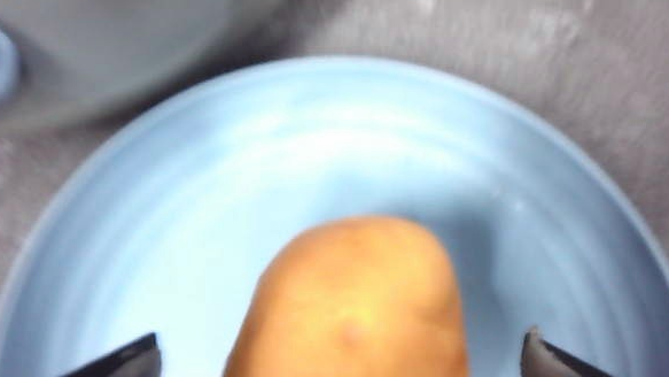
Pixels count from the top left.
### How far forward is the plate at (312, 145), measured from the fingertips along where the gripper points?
About 56 millimeters

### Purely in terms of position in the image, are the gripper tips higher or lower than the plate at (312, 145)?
Lower

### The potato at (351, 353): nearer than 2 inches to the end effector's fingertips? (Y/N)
Y

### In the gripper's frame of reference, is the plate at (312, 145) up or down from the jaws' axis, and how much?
42 millimeters up

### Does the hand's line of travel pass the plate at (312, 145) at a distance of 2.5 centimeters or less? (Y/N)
N

